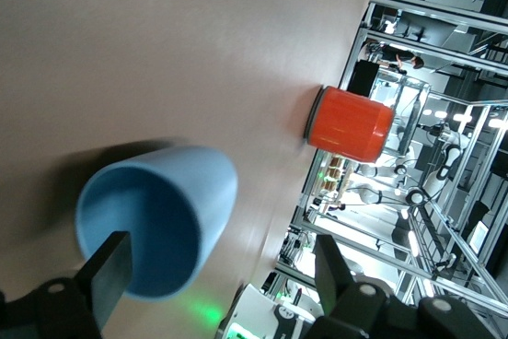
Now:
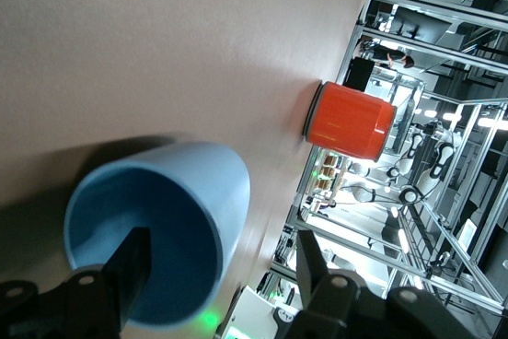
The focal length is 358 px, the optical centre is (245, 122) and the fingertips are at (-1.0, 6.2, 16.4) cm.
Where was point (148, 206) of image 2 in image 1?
[146, 202]
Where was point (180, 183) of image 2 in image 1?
[173, 183]
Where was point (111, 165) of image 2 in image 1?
[114, 165]
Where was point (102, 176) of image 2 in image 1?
[107, 174]
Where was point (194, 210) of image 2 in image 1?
[183, 208]
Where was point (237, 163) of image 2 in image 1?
[226, 165]
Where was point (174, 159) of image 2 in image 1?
[169, 161]
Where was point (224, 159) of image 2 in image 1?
[213, 162]
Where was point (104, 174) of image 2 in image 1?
[108, 172]
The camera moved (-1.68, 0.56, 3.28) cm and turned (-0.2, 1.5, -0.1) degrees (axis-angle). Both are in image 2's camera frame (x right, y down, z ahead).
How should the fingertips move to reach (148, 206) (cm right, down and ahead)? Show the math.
Match in image 1: (146, 202)
Lens distortion: small, but the parallax is too slight for a reliable depth
Estimated depth ≈ 20.7 cm
Right of the camera = (x - centre x) × depth / focal length = (148 - 245) × 20.7 / 358 = -5.6 cm
Down from the camera = (y - centre y) × depth / focal length = (206 - 122) × 20.7 / 358 = 4.9 cm
From the fingertips = (right, down, depth) - fingertips = (-5.6, 4.9, 20.7) - (-1.0, 6.2, 16.4) = (-4.6, -1.3, 4.3) cm
Between the fingers? no
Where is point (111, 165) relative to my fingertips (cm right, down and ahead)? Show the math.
Match in image 1: (114, 165)
Lens distortion: small
Corrected for the turn = (114, 165) rotated by (0.2, -1.5, 0.1) degrees = (103, 164)
Parallax in x = 103 - 111 = -8 px, too small to triangulate
Estimated depth ≈ 15.8 cm
Right of the camera = (x - centre x) × depth / focal length = (111 - 245) × 15.8 / 358 = -5.9 cm
Down from the camera = (y - centre y) × depth / focal length = (165 - 122) × 15.8 / 358 = 1.9 cm
From the fingertips = (right, down, depth) - fingertips = (-5.9, 1.9, 15.8) - (-1.0, 6.2, 16.4) = (-4.9, -4.3, -0.6) cm
Between the fingers? no
